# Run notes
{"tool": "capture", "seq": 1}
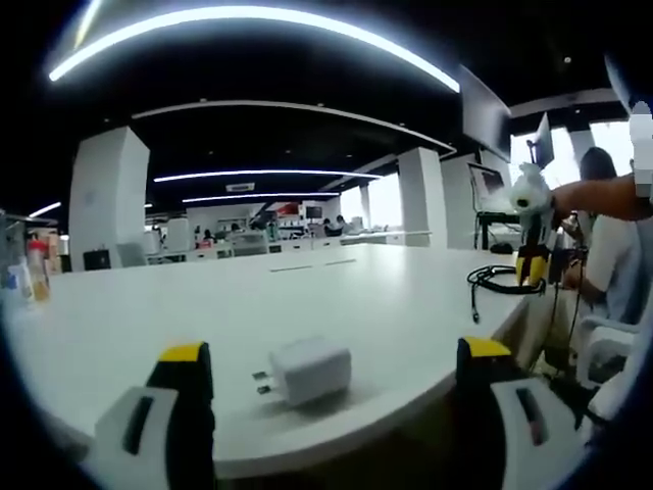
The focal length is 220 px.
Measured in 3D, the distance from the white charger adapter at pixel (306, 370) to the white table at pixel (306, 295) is 27.5 cm.
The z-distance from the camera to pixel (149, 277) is 55.9 cm.
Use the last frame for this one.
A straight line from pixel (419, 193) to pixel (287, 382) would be 479.2 cm long.
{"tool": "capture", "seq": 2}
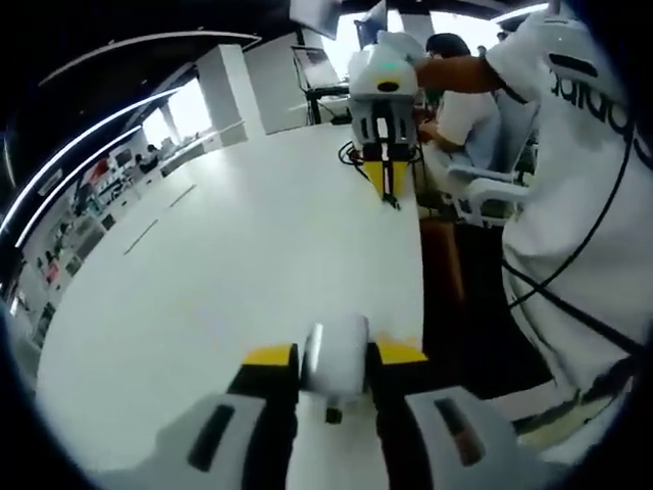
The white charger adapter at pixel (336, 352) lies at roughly 9.7 cm from the camera.
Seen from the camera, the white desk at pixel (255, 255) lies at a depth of 23.2 cm.
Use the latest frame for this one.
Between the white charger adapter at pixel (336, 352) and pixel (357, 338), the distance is 1.3 cm.
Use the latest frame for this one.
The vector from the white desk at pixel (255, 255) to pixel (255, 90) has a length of 548.6 cm.
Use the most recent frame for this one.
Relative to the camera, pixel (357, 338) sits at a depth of 10.2 cm.
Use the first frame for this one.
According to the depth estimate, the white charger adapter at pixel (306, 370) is 10.7 cm from the camera.
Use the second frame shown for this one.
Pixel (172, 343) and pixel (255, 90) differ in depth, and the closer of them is pixel (172, 343).
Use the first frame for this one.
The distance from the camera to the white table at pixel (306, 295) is 37.9 cm.
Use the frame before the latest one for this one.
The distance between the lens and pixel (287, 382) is 10.1 cm.
